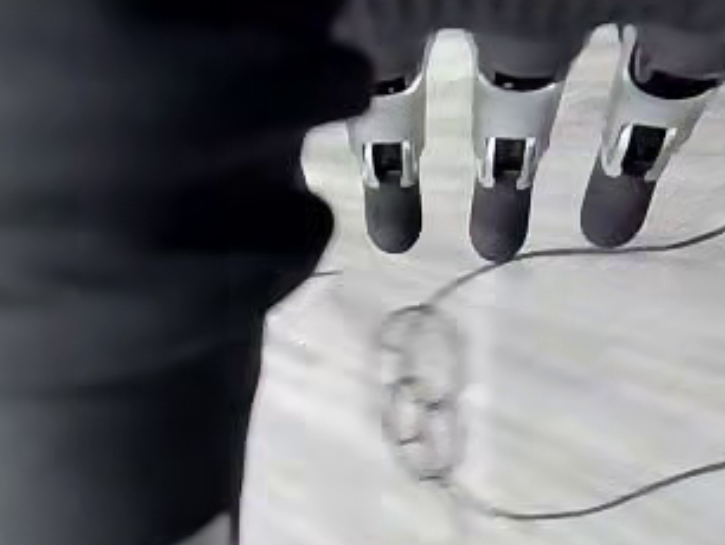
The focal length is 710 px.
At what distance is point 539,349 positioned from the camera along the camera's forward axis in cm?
87.4

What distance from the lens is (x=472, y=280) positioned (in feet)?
3.17

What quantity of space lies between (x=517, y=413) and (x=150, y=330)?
892 mm

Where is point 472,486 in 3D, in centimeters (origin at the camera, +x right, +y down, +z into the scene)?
(15.7, 30.4, 98.1)

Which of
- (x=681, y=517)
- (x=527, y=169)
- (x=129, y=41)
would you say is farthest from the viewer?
(x=681, y=517)

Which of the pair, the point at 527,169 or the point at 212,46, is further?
the point at 527,169

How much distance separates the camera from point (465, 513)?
3.256ft

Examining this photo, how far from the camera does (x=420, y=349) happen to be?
1062 millimetres

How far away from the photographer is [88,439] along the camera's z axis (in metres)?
0.06

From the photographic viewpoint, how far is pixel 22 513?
6.6 centimetres

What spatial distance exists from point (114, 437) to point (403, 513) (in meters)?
1.12

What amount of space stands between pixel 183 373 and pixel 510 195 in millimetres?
124

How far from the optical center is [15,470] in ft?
0.21

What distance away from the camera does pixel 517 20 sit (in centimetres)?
8.9

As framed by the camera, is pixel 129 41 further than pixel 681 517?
No

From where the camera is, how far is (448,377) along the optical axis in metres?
1.01

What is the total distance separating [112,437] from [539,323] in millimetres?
845

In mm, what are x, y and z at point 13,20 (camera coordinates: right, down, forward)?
(-22, -16, 48)

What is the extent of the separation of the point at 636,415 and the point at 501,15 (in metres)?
0.76

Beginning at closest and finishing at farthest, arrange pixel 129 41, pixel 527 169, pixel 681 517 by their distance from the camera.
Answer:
pixel 129 41
pixel 527 169
pixel 681 517

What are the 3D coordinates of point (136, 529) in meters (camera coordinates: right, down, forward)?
(-0.023, 0.026, 0.069)

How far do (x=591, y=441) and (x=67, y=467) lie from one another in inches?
32.46
